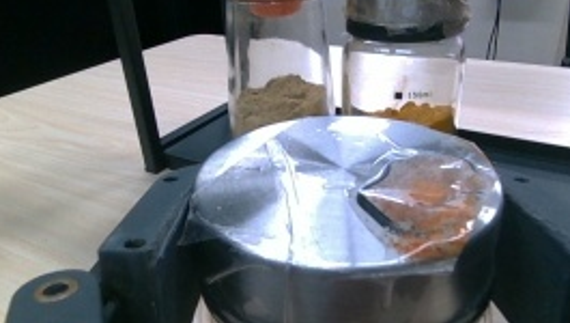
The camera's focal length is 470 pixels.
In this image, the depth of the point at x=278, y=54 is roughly 10.1in.
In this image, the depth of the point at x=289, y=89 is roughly 10.4in.
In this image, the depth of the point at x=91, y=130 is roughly 16.4in.
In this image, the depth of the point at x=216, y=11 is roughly 61.2in.
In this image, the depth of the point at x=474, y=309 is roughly 3.0in.
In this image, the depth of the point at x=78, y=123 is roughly 17.0in.
